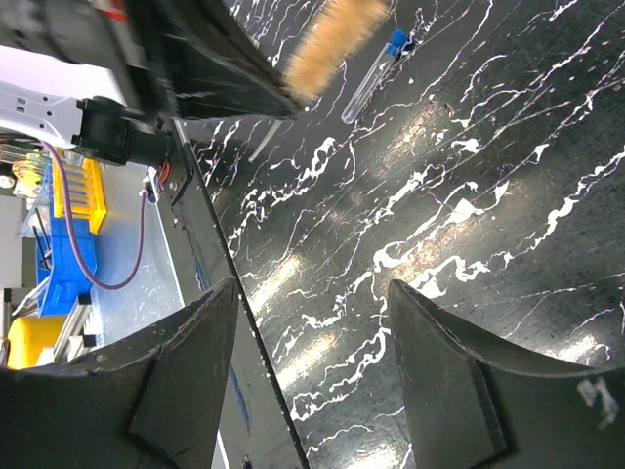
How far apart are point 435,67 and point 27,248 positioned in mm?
2726

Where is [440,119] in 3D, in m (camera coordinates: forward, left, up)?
(0.294, -0.096, 0.092)

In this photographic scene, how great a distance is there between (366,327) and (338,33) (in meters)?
0.225

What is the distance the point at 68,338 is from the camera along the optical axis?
0.930 meters

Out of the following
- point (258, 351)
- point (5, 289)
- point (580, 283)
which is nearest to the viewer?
point (580, 283)

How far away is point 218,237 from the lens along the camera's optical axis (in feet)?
1.647

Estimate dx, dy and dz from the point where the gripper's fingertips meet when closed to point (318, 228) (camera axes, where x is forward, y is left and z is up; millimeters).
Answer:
(226, -4, 30)

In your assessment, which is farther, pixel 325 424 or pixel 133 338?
pixel 325 424

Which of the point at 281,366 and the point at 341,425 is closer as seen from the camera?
the point at 341,425

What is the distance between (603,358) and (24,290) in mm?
2703

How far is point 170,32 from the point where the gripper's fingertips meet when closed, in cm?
15.3

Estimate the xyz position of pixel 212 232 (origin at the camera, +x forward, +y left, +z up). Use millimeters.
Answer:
(515, 140, 9)

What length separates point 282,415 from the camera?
38.4 cm

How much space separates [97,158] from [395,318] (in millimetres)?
550

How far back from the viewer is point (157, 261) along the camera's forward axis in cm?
62.8

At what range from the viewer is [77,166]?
3.022 feet

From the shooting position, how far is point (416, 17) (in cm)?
31.8

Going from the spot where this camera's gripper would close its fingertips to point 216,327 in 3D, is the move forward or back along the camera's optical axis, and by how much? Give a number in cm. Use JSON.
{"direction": "back", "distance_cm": 3.4}

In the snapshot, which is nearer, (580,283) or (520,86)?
(580,283)

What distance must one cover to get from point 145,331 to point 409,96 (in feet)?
0.948

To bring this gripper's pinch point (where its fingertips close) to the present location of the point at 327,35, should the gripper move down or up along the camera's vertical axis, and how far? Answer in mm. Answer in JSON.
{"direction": "up", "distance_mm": 126}

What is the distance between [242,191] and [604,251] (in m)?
0.371

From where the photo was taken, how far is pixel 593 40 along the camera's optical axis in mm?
227

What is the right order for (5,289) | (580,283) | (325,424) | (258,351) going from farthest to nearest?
(5,289), (258,351), (325,424), (580,283)

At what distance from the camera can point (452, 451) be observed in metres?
0.080

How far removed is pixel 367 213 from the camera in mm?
335

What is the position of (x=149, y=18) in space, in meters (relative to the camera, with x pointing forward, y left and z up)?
(0.185, 0.082, 0.108)
